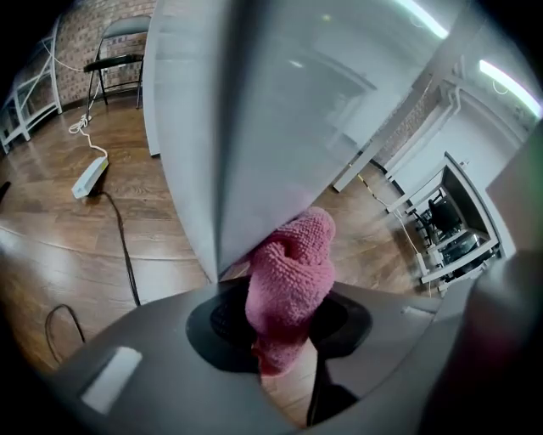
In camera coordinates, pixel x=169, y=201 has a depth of 27 centimetres.
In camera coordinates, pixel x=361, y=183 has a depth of 101 centimetres.
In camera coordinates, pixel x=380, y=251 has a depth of 55 centimetres.
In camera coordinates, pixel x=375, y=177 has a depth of 151 centimetres.
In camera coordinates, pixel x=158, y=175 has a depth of 29 centimetres.
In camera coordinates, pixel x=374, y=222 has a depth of 70 centimetres.
